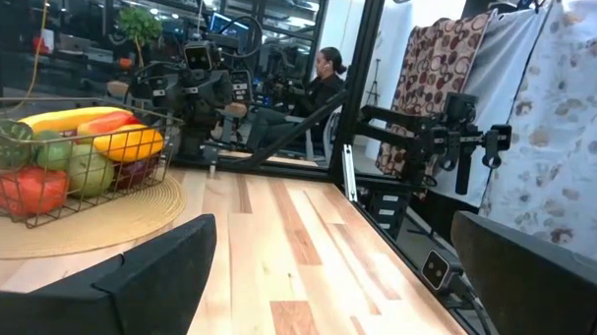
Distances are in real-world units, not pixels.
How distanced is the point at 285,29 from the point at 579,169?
4.09m

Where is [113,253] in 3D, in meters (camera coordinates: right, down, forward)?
(-0.226, 0.106, 0.390)

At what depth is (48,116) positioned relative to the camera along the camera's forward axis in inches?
20.52

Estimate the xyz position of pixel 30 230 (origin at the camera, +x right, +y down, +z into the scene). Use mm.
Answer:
(-336, 79, 402)

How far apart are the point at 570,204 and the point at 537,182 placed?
213 mm

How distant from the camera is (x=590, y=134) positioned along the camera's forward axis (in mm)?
1504

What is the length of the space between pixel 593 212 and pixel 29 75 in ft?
15.77

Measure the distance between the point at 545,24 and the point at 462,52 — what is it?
2.363 feet

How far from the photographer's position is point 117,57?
3664 millimetres

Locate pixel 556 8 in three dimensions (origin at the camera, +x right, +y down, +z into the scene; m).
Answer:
(1.442, -0.892, 1.748)

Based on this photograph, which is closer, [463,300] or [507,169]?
[463,300]

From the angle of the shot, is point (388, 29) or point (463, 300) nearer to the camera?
point (463, 300)

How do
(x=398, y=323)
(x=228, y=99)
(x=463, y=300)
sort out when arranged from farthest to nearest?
(x=228, y=99) > (x=463, y=300) > (x=398, y=323)

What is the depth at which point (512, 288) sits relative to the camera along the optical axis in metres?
0.08

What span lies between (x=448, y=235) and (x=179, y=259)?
2873 mm

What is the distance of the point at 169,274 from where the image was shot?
7.8cm

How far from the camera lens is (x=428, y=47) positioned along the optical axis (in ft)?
9.93

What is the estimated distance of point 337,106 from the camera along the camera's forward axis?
782 millimetres

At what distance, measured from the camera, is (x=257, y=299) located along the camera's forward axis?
1.190ft

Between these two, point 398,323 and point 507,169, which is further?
point 507,169

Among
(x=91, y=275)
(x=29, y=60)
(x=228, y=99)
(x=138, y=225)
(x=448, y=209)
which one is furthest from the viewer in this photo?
(x=29, y=60)

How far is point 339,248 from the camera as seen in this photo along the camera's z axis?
0.52m

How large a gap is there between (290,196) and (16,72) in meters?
4.09
